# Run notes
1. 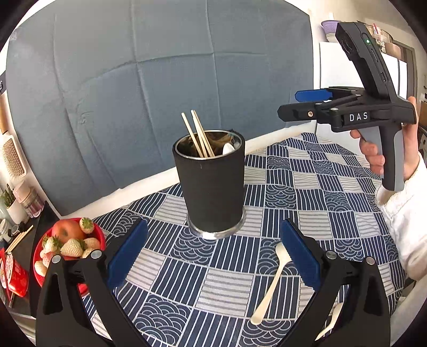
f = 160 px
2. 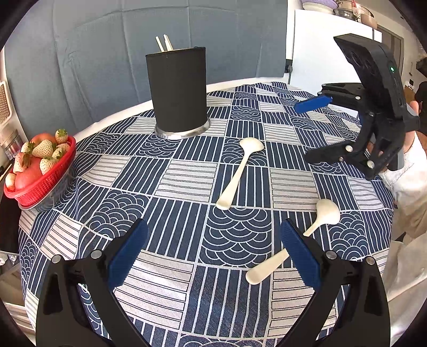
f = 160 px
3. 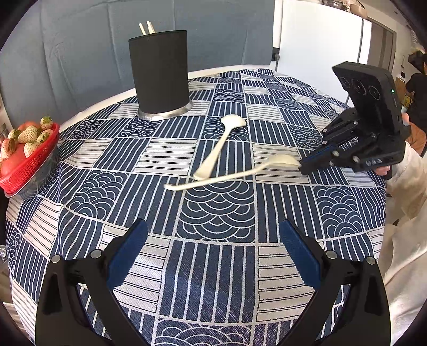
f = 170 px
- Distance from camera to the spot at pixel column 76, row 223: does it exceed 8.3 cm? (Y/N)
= Y
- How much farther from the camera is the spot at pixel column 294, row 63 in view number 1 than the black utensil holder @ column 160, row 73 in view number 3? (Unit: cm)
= 28.6
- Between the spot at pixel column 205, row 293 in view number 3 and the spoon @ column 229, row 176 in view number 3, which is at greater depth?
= spoon @ column 229, row 176 in view number 3
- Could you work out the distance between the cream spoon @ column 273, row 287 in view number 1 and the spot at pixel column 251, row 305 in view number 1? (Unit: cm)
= 4.3
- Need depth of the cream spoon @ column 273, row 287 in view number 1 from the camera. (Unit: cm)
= 18.7
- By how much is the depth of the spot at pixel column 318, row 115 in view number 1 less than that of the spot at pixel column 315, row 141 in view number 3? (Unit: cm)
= 12.2
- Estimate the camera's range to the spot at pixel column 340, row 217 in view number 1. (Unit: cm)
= 26.8
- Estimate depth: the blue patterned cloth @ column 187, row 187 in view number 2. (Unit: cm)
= 21.0
